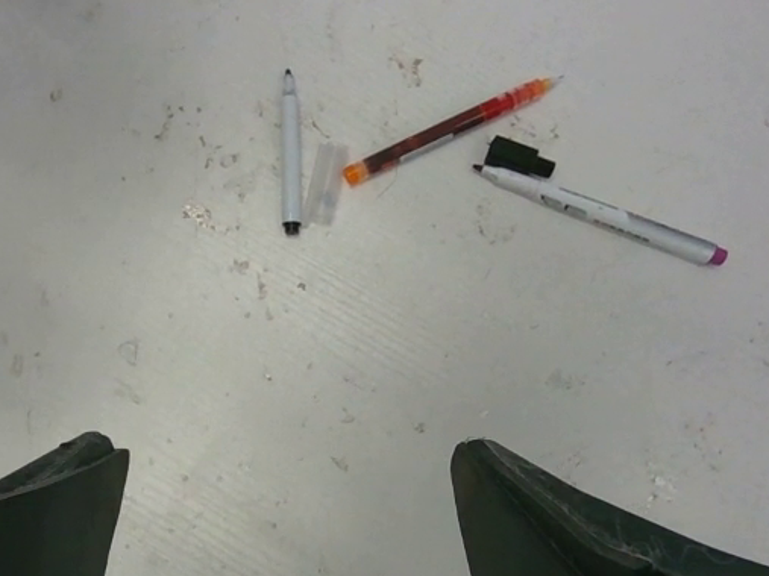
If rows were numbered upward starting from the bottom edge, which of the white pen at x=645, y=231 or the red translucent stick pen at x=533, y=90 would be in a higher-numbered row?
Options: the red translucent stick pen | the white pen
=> the red translucent stick pen
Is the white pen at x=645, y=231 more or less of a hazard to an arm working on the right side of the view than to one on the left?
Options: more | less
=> more
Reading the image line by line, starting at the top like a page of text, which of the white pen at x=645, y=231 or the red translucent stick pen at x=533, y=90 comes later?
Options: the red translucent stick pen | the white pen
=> the white pen
